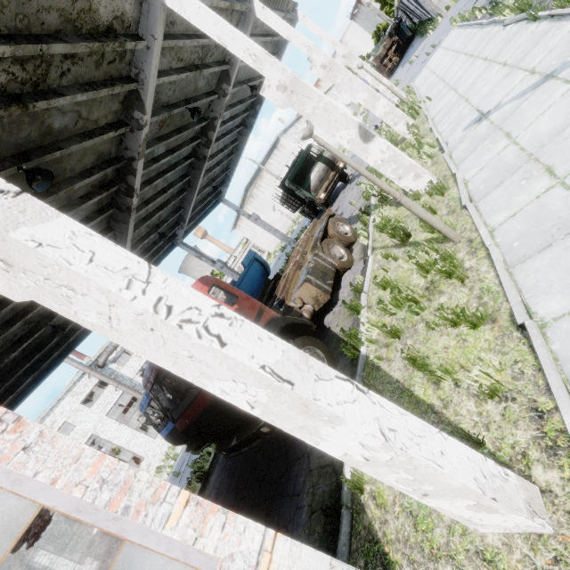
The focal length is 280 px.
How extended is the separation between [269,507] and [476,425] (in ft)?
15.8

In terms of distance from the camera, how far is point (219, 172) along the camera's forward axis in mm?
21281

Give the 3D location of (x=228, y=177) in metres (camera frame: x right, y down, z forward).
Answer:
(-4.54, -8.62, 22.89)

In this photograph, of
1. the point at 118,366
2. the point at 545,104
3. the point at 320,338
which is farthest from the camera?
the point at 118,366

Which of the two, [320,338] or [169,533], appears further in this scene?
[320,338]

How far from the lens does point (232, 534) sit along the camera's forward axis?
2424mm

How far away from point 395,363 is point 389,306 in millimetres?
1069

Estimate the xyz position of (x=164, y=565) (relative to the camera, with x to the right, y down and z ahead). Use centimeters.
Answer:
(-252, 585, 595)

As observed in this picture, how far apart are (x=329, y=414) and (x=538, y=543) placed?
201cm

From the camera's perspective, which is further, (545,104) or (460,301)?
(545,104)

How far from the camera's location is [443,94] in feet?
35.3

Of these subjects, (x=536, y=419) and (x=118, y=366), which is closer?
(x=536, y=419)

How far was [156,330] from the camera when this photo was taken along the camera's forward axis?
176 cm

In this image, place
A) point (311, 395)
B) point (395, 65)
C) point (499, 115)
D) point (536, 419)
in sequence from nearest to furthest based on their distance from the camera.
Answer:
point (311, 395) < point (536, 419) < point (499, 115) < point (395, 65)

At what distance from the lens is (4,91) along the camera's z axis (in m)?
5.03

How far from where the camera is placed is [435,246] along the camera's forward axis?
5.64 metres

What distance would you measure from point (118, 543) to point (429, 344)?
1157 centimetres

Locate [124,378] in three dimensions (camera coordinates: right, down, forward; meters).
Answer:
(-16.49, 9.55, 29.23)

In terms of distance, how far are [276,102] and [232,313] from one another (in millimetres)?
6934

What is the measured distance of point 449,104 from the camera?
9594mm

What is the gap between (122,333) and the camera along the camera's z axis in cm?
190

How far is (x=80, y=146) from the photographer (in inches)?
279

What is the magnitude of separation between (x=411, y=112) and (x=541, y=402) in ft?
44.9
